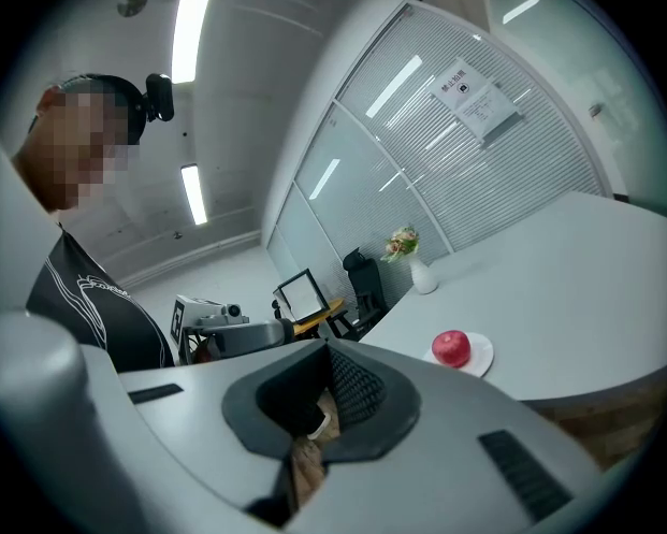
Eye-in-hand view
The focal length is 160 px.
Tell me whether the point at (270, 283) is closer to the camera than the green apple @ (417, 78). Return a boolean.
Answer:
I can't answer that: there isn't a green apple in the photo.
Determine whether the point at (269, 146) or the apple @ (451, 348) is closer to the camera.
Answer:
the apple @ (451, 348)
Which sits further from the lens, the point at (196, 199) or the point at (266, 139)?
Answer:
the point at (266, 139)
